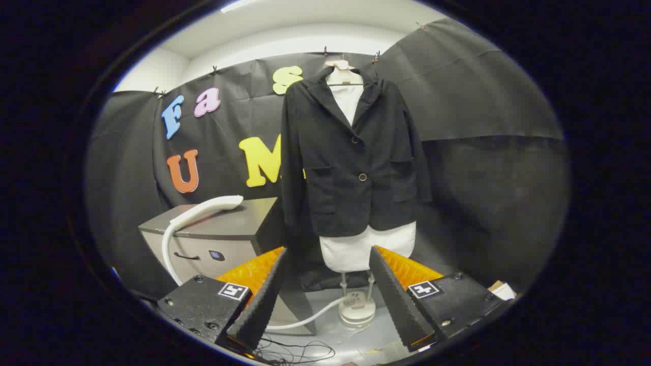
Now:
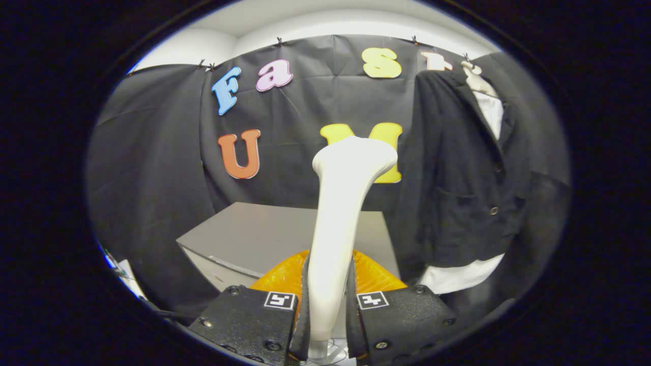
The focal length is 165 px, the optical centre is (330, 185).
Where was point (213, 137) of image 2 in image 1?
[163, 158]
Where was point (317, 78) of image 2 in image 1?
[237, 102]
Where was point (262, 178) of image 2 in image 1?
[201, 191]
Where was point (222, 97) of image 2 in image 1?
[169, 123]
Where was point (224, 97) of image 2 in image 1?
[170, 123]
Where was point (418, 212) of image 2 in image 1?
[295, 191]
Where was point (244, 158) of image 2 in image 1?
[187, 175]
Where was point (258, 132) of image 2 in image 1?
[196, 151]
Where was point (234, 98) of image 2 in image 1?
[177, 124]
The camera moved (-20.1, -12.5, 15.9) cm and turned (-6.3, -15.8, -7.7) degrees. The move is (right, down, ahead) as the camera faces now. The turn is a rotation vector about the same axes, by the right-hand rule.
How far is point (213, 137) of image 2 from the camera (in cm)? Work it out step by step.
Match in image 1: (163, 158)
Lens distortion: too large to triangulate
Estimated depth ≈ 80.5 cm
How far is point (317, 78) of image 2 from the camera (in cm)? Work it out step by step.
Match in image 1: (237, 102)
Lens distortion: too large to triangulate
Estimated depth ≈ 63.5 cm
